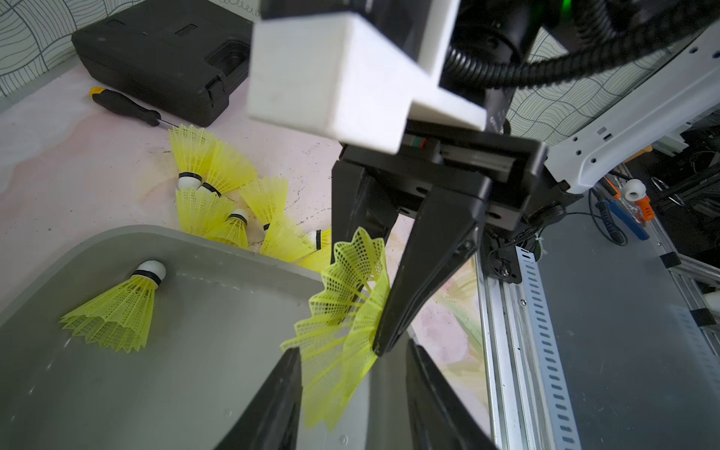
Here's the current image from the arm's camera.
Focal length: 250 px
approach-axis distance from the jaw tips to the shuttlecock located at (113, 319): 9 cm.
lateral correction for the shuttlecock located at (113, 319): Left.
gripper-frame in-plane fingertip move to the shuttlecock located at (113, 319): Left by 20 cm, down by 8 cm.
